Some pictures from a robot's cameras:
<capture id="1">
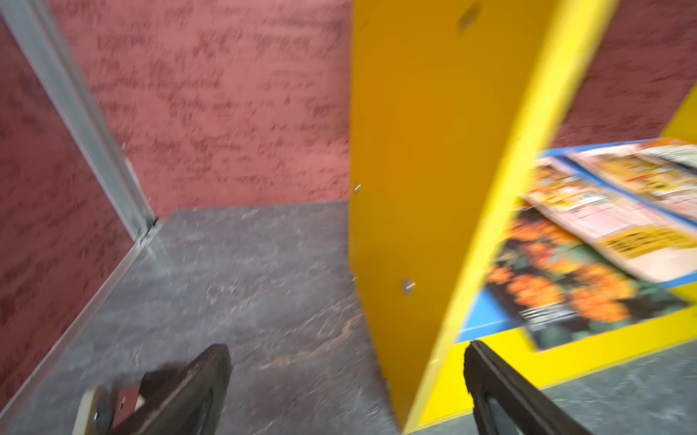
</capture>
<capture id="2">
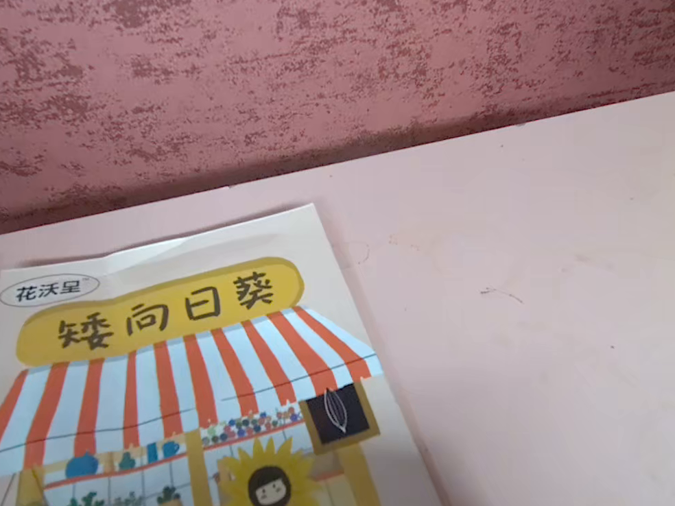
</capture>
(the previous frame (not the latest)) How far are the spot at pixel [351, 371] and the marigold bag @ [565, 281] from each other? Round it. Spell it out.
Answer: Twenty centimetres
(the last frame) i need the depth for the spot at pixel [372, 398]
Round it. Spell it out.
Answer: Thirteen centimetres
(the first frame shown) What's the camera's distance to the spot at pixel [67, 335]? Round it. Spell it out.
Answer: Twenty-nine centimetres
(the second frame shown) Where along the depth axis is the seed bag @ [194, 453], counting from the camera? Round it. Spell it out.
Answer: Eleven centimetres
